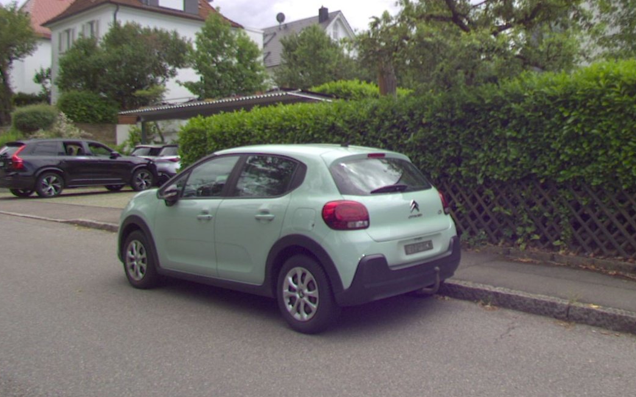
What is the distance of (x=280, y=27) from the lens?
60.9 m

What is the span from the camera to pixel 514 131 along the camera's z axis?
23.4 ft

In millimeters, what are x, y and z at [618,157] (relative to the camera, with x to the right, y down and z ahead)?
(3240, -420, 6222)

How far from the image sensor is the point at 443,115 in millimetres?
7942

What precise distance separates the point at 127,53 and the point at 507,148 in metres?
26.3

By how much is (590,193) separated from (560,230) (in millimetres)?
553

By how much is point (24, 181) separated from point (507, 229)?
15609 millimetres

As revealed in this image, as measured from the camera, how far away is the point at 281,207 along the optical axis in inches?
198

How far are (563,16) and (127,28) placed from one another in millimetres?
27362

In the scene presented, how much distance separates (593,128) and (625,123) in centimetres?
37

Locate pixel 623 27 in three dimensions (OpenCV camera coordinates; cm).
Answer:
(716, -388, 1323)

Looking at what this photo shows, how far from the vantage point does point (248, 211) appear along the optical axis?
528 centimetres

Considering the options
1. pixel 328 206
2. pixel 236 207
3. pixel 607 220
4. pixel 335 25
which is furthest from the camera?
pixel 335 25

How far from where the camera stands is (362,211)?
4.75m

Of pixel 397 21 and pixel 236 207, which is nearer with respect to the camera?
pixel 236 207

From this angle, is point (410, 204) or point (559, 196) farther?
point (559, 196)

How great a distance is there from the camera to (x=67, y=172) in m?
19.3

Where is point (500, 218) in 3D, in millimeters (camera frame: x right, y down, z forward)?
(2248, 246, 7315)

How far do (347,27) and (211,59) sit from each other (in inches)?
1143

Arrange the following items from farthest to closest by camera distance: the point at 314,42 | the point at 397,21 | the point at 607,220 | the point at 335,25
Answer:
1. the point at 335,25
2. the point at 314,42
3. the point at 397,21
4. the point at 607,220

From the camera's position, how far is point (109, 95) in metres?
30.0

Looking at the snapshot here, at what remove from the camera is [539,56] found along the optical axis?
7.97m
